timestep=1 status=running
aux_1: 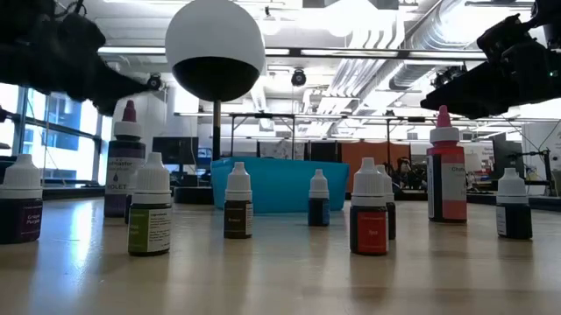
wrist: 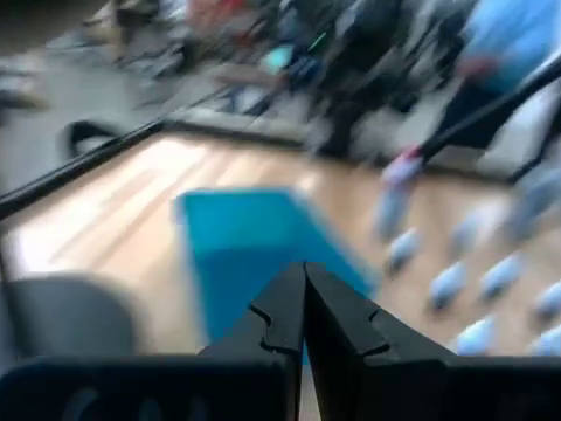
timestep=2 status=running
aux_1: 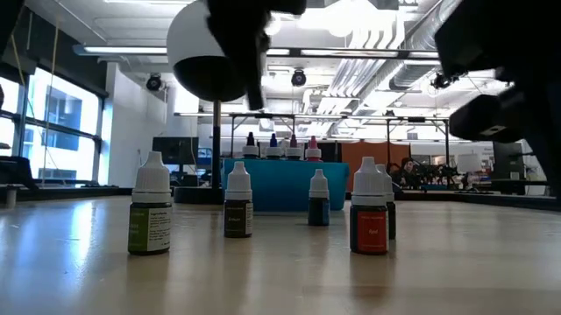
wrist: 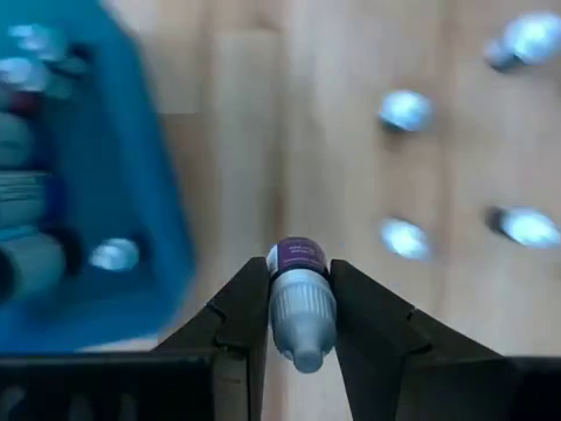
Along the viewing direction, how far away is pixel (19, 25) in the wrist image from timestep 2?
0.216 meters.
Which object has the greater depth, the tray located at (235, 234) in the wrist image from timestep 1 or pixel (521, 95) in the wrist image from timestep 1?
Pixel (521, 95) in the wrist image from timestep 1.
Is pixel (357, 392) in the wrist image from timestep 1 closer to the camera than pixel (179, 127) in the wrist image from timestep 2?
Yes.
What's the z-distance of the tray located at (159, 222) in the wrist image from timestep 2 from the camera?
0.228 meters.
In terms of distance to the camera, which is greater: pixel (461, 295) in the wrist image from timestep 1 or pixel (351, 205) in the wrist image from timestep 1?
Pixel (351, 205) in the wrist image from timestep 1.
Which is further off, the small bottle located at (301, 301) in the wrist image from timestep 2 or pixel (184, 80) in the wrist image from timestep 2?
Pixel (184, 80) in the wrist image from timestep 2.
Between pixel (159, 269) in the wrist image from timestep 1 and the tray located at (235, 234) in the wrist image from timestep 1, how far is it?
0.089 meters.
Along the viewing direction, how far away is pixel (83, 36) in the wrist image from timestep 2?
0.222 meters.
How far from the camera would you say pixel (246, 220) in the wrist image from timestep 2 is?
0.242 meters.
